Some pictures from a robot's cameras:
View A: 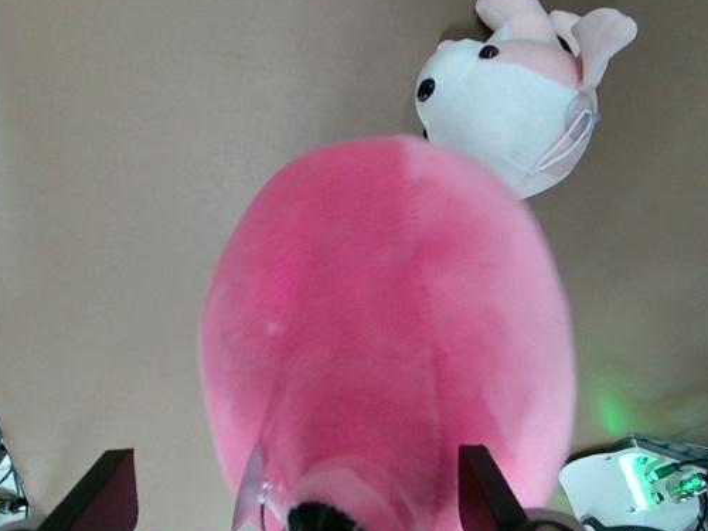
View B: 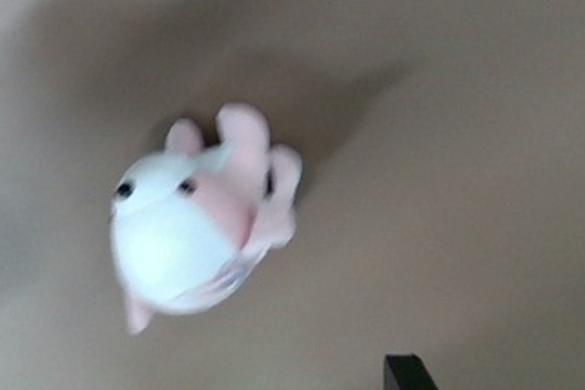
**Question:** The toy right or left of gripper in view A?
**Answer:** Right

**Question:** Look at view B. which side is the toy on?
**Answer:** Left

